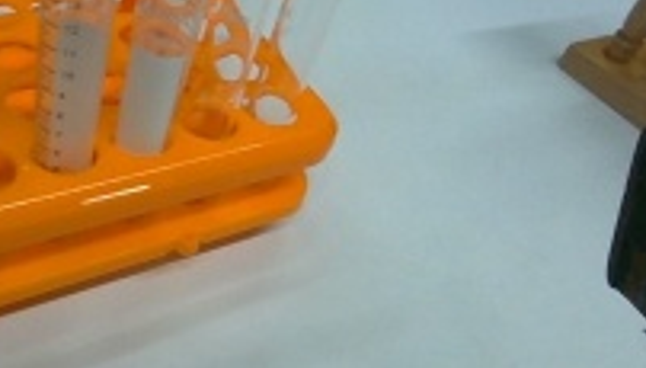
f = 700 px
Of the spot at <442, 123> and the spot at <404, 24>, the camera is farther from the spot at <404, 24>.
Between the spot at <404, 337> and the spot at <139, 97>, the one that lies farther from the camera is the spot at <404, 337>.
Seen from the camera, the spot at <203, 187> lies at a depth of 7.8 inches.
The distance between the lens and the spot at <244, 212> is 8.7 inches.
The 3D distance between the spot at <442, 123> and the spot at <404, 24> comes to 3.2 inches.
